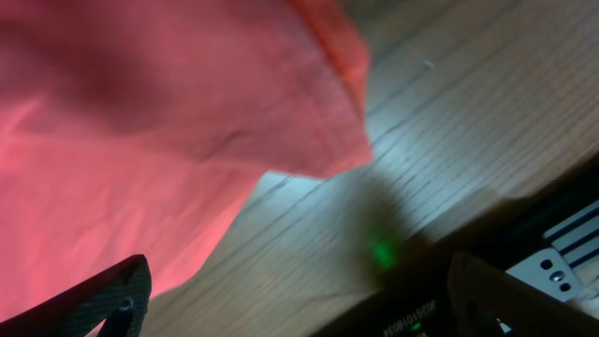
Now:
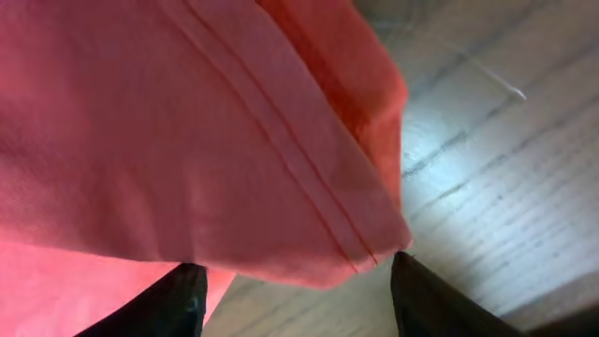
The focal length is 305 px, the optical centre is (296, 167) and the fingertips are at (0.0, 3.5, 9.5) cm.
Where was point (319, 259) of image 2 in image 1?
[318, 159]
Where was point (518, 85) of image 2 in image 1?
[431, 59]
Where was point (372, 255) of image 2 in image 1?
[349, 158]
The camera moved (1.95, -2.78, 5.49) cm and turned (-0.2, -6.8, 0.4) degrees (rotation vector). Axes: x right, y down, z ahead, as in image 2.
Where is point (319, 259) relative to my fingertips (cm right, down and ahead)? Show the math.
Match in image 1: (318, 159)
Lens distortion: small
Without the rotation = (318, 159) rotated by (0.2, 6.8, -0.4) degrees = (355, 158)
Parallax in y = 158 − 259 = -101 px
Pixels from centre = 158 − 167 = -9 px
Depth = (focal length × move down − pixels from centre × move ahead) ÷ parallax = (305 × (-2.78) − (-9) × 5.49) ÷ (-101) = (-847.9 − (-49.41)) ÷ (-101) = -798.49 ÷ (-101) = 7.9 cm
Right of the camera = (x − centre x) × depth ÷ focal length = (319 − 296) × 7.9 ÷ 305 = 0.6 cm
Down from the camera = (y − centre y) × depth ÷ focal length = (259 − 167) × 7.9 ÷ 305 = 2.4 cm
From the fingertips = (right, down, depth) − fingertips = (0.6, 2.4, 7.9) − (0.0, 3.5, 9.5) = (0.6, -1.1, -1.6) cm
If I closed now, would that point be between the fingertips? maybe
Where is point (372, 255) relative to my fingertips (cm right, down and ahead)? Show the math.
Match in image 1: (349, 158)
Lens distortion: small
Without the rotation = (349, 158) rotated by (0.2, 6.8, -0.4) degrees = (387, 156)
Parallax in y = 156 − 255 = -99 px
Pixels from centre = 156 − 167 = -11 px
Depth = (focal length × move down − pixels from centre × move ahead) ÷ parallax = (305 × (-2.78) − (-11) × 5.49) ÷ (-99) = (-847.9 − (-60.39)) ÷ (-99) = -787.51 ÷ (-99) = 8.0 cm
Right of the camera = (x − centre x) × depth ÷ focal length = (372 − 296) × 8.0 ÷ 305 = 2.0 cm
Down from the camera = (y − centre y) × depth ÷ focal length = (255 − 167) × 8.0 ÷ 305 = 2.3 cm
From the fingertips = (right, down, depth) − fingertips = (2.0, 2.3, 8.0) − (0.0, 3.5, 9.5) = (2.0, -1.2, -1.5) cm
If I closed now, would that point be between the fingertips? maybe
